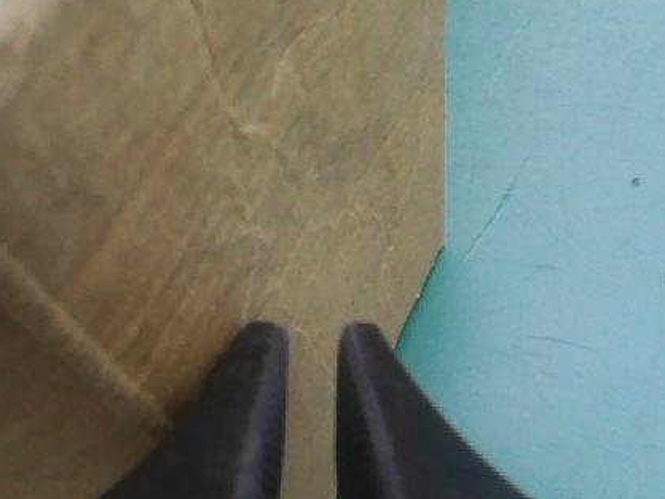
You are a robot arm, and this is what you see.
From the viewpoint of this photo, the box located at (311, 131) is 0.120 m away.
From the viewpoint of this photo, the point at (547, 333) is 0.229 m away.
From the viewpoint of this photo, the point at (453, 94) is 0.257 m away.
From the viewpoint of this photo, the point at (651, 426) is 0.218 m away.
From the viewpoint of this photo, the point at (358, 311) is 0.178 m away.
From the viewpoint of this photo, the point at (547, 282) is 0.233 m away.
